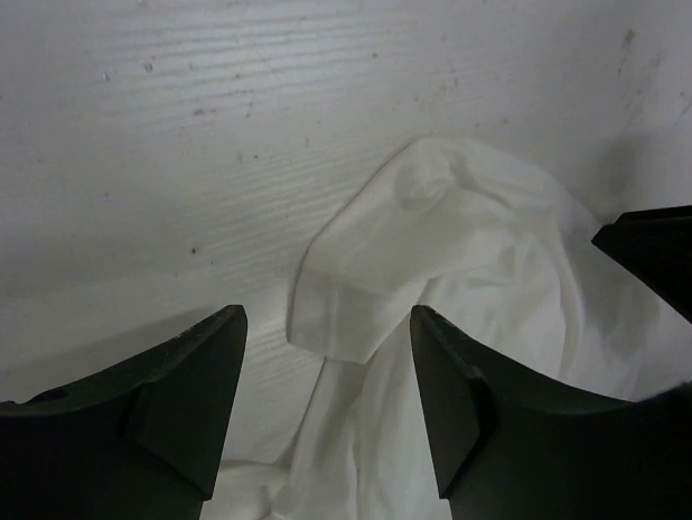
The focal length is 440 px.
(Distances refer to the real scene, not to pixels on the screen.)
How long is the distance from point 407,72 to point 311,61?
0.044m

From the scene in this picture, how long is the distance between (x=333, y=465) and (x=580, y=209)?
20.1 cm

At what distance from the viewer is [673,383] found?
35.3 cm

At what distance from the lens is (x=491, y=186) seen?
22.2 cm

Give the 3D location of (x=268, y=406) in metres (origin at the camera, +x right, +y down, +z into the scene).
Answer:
(-0.033, 0.063, 0.185)

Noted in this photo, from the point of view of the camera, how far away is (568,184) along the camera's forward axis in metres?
0.249

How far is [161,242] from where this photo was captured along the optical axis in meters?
0.154

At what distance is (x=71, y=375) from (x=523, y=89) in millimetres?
235

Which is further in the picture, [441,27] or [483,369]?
[441,27]

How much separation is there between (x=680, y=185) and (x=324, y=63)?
10.94 inches

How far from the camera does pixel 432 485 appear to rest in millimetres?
233

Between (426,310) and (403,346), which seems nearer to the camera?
(426,310)

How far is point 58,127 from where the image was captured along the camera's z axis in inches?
5.25

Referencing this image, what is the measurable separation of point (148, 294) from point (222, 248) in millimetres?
31

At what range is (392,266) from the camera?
202 mm

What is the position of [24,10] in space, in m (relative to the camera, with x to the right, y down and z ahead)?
(-0.093, -0.072, 0.125)

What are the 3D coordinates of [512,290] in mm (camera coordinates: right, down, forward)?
(92, 17, 242)

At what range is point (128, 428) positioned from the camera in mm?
69

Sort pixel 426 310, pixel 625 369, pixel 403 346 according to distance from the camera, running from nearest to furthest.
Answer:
pixel 426 310, pixel 403 346, pixel 625 369

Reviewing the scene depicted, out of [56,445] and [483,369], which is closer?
[56,445]

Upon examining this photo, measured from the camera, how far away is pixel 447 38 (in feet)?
0.636

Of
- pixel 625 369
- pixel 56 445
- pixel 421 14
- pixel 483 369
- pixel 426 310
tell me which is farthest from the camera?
pixel 625 369

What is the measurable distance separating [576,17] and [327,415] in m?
0.237
